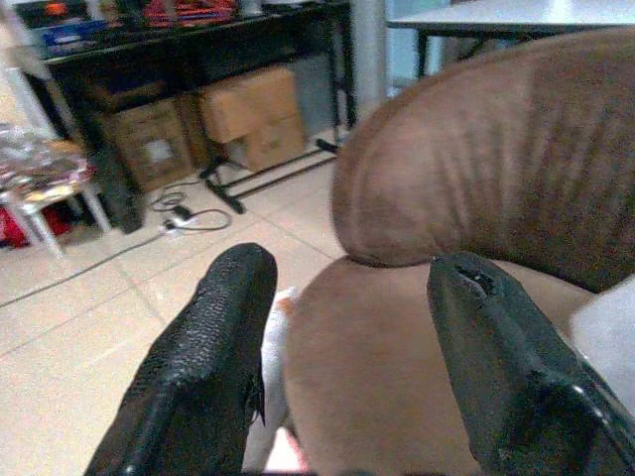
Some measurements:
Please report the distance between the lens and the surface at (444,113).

67.1 cm.

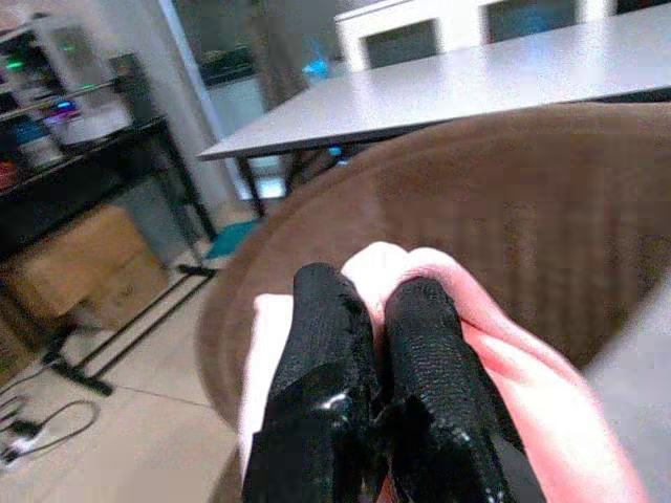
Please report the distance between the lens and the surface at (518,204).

53.6 cm.

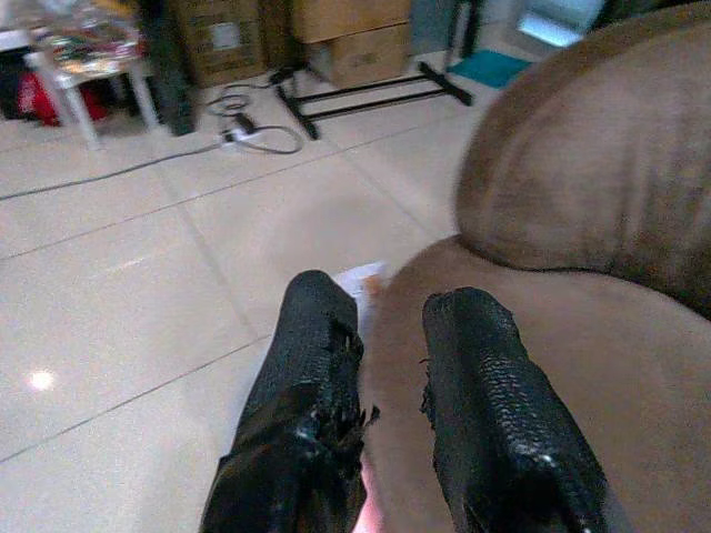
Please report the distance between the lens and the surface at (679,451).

47.1 cm.

